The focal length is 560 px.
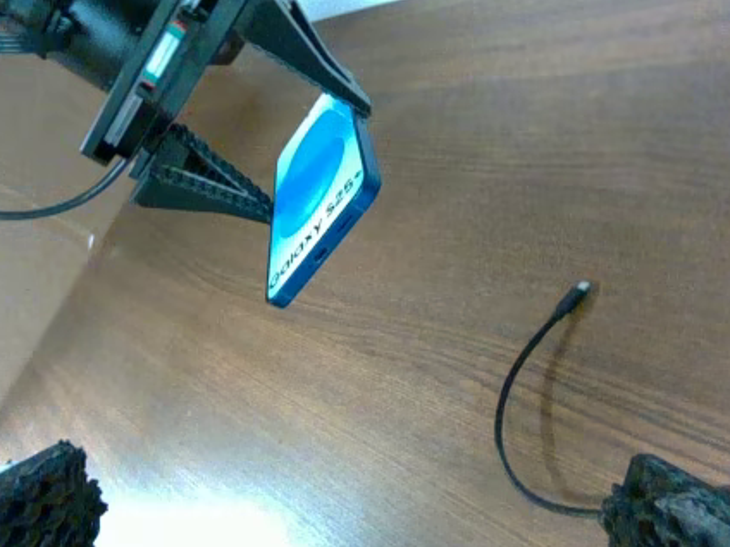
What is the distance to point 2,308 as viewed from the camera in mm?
832

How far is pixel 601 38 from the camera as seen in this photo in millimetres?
461

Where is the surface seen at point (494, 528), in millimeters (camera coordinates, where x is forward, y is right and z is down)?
(327, 76, 150)

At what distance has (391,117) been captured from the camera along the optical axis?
58.8 centimetres

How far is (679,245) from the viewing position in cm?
34.2

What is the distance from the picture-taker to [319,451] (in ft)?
1.42

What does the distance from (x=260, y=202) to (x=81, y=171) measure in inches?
27.45

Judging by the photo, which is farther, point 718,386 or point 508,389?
point 508,389

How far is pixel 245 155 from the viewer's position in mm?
749

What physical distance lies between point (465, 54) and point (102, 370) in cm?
57.6

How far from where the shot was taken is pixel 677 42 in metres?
0.41

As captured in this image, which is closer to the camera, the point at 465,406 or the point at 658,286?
the point at 658,286

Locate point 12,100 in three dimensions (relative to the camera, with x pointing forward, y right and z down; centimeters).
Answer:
(79.9, -51.2, -25.1)

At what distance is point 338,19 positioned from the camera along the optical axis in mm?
777

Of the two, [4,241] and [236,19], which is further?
[4,241]

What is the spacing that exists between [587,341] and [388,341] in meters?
0.15

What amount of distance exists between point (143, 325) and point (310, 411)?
337mm
